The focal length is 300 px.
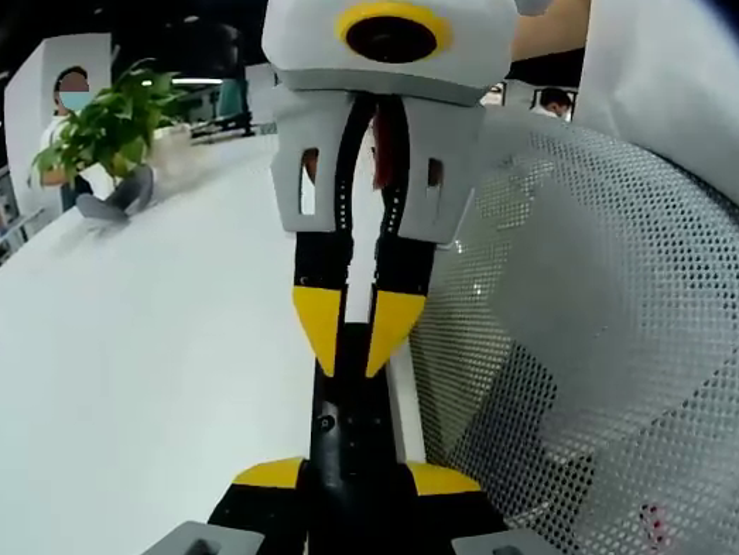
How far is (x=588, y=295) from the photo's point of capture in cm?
12.4

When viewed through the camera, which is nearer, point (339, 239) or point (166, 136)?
point (339, 239)

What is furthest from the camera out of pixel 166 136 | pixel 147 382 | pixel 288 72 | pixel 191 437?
pixel 166 136

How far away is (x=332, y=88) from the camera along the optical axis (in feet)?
0.30

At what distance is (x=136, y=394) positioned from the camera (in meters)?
0.14

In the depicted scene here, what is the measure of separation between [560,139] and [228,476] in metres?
0.27

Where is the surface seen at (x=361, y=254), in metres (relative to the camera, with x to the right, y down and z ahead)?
(-0.008, -0.021, 0.276)

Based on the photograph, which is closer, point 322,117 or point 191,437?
point 322,117

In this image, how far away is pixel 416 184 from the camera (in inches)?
4.24

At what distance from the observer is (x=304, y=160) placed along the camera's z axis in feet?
0.35

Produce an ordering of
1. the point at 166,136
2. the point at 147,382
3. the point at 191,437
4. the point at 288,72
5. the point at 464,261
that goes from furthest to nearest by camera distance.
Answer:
the point at 166,136 > the point at 464,261 > the point at 147,382 > the point at 191,437 > the point at 288,72

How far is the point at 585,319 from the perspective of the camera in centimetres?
12.2

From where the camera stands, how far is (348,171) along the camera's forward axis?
0.370 ft

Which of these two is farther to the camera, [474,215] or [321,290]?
[474,215]

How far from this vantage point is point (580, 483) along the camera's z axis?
89mm

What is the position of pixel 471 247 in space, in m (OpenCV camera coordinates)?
(0.072, -0.022, 0.204)

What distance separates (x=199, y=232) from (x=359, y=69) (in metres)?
0.33

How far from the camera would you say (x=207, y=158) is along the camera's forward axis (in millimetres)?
850

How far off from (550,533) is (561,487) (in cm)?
2.4

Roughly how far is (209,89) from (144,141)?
5.80 m

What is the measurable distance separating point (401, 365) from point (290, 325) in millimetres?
80

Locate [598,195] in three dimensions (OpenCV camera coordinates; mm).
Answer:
(127, -50, 127)

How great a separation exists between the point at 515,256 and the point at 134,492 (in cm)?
25.7
